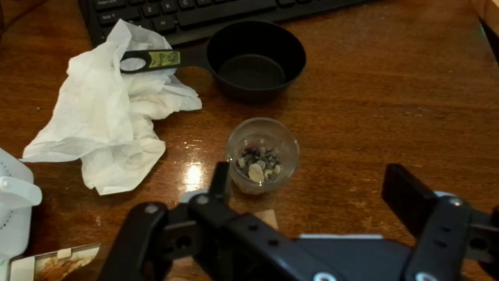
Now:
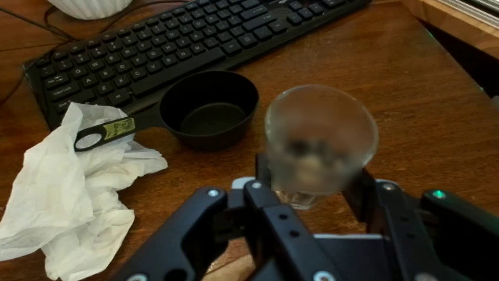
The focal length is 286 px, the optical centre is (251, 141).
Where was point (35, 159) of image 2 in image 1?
[80, 69]
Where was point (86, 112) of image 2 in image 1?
[132, 33]
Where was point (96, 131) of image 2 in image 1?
[141, 56]
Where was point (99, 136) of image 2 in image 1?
[143, 61]
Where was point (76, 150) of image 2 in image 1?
[121, 71]
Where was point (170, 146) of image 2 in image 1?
[205, 87]
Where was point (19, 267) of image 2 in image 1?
[52, 167]
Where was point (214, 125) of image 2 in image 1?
[253, 77]
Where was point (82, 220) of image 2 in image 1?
[122, 141]
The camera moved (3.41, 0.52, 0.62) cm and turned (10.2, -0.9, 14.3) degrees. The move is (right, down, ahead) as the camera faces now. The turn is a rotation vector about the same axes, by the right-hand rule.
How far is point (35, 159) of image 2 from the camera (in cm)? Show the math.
Same point in image 1: (80, 69)
Lens distortion: small
With the camera's turn undone = (80, 69) rotated by (-10.2, 0.9, -14.3) degrees = (83, 164)
Parallax in x = 83 - 35 = 48 px
Pixels from centre = 83 - 251 = -168 px
Depth = (focal length × move right - pixels from centre × move ahead) / parallax = (286 × 3.41 - (-168) × 0.62) / 48 = (975.26 - (-104.16)) / 48 = 1079.42 / 48 = 22.5 cm
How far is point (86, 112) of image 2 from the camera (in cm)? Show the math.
Same point in image 1: (132, 33)
Lens distortion: small
With the camera's turn undone = (132, 33) rotated by (-10.2, 0.9, -14.3) degrees = (126, 118)
Parallax in x = 126 - 86 = 40 px
Pixels from centre = 126 - 251 = -125 px
Depth = (focal length × move right - pixels from centre × move ahead) / parallax = (286 × 3.41 - (-125) × 0.62) / 40 = (975.26 - (-77.5)) / 40 = 1052.76 / 40 = 26.3 cm
